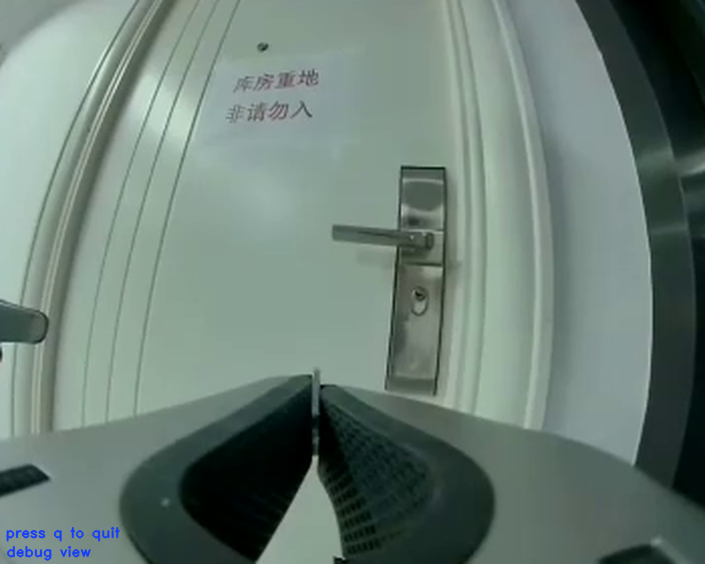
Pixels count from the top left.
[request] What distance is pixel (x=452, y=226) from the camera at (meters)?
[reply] 0.448 metres.
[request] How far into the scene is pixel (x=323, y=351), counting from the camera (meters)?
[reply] 0.456 metres.
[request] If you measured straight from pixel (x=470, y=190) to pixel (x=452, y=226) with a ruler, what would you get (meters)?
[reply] 0.061 metres.
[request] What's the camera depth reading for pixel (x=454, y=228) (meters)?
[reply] 0.447 metres.
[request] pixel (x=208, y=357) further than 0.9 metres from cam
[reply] No.
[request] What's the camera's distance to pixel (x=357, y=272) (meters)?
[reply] 0.463 metres.
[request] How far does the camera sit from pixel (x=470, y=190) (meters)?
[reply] 0.426 metres.
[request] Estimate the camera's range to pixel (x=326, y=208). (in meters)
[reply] 0.483 metres.
